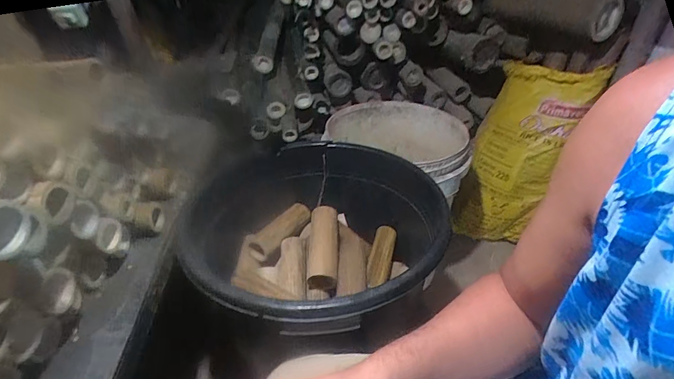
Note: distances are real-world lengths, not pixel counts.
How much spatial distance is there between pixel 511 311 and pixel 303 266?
0.502 metres

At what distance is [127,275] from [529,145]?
1083 mm

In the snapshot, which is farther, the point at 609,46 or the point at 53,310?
the point at 609,46

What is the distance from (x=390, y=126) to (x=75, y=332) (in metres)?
0.921

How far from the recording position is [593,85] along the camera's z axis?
1032 mm

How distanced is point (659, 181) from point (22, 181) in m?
0.590

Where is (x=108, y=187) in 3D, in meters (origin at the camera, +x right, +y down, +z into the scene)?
(-0.341, -0.003, 0.581)

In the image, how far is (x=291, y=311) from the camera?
0.519 meters

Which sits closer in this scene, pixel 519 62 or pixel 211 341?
pixel 211 341

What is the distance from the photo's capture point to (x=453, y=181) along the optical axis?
91.5cm

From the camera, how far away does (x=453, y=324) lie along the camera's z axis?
361 millimetres

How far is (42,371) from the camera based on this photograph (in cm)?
46.1

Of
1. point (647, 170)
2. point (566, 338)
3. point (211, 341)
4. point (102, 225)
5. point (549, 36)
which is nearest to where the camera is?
point (647, 170)

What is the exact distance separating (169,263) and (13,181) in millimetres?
244

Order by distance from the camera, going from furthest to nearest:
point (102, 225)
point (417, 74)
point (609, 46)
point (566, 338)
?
point (417, 74), point (609, 46), point (102, 225), point (566, 338)

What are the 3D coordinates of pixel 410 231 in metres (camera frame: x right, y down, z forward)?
(0.179, 0.103, 0.937)

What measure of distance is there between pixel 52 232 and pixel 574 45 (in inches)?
50.47

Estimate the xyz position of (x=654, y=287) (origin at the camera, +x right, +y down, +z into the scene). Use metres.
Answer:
(0.173, 0.054, 0.206)

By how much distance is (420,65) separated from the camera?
4.199 feet

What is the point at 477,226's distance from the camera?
4.237ft

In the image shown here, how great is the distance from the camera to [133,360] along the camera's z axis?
648 millimetres

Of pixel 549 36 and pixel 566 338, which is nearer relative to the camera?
pixel 566 338

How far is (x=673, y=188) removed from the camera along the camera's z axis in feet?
0.658
